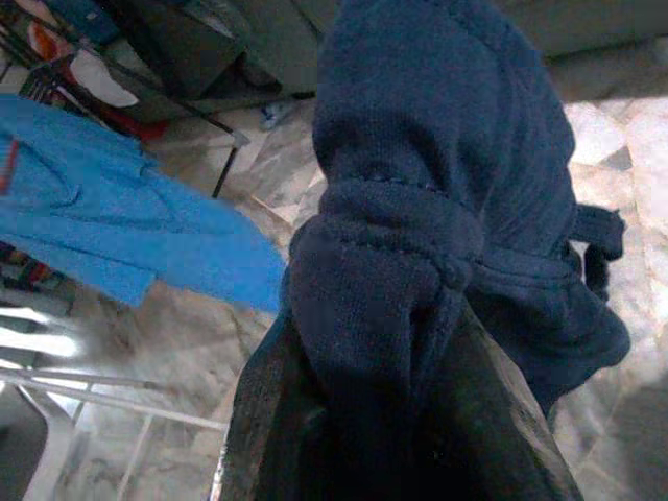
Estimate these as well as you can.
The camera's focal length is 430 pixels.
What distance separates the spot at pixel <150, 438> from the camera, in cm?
116.4 centimetres

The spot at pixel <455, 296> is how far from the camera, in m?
0.063 metres

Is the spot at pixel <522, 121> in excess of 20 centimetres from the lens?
Nope

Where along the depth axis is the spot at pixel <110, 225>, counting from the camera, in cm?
72.4 centimetres

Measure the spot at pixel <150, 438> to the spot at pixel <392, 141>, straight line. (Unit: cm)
132.8 centimetres

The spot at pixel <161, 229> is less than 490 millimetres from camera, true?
Nope

